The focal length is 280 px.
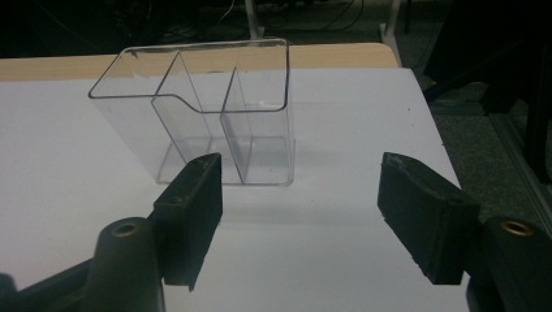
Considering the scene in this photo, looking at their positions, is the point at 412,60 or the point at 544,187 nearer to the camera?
the point at 544,187

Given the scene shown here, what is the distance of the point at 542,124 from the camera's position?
0.955 metres

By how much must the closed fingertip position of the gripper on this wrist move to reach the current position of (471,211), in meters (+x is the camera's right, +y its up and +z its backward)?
(0.037, -0.007, 0.046)

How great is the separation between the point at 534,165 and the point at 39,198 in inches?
52.11

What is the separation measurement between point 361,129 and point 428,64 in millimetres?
1150

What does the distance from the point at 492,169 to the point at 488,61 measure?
1.297 ft

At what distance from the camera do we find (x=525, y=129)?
109.2 centimetres

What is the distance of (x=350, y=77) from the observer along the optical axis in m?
0.333

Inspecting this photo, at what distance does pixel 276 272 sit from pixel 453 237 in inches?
5.91

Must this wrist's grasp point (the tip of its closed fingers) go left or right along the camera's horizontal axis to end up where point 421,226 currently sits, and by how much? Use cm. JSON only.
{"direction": "right", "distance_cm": 3.1}

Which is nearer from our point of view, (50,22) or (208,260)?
(208,260)

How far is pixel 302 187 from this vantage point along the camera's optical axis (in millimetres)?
241

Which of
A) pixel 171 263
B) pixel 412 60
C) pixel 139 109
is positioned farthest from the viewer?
pixel 412 60

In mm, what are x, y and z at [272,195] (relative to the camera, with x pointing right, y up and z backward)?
(-2, -34, -239)

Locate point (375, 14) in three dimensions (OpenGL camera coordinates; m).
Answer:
(0.631, 0.886, -1.771)

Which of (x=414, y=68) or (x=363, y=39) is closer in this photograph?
(x=414, y=68)

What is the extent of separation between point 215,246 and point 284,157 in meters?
0.085

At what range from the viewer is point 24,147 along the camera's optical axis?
1.018 ft

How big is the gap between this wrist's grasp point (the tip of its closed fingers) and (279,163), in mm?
109

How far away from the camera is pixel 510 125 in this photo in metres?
1.113

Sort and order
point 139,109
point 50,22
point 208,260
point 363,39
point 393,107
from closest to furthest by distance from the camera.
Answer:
point 139,109
point 208,260
point 393,107
point 50,22
point 363,39

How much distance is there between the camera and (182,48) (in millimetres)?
213

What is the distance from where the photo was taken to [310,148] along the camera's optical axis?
26.8cm

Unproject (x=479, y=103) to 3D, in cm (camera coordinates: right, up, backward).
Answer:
(87.0, 22.2, -119.5)

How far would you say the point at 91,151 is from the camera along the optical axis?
0.296 m

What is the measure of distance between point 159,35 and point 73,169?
1753mm

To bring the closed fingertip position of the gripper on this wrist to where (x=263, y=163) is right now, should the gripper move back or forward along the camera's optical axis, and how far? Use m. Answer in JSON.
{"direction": "forward", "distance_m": 0.109}
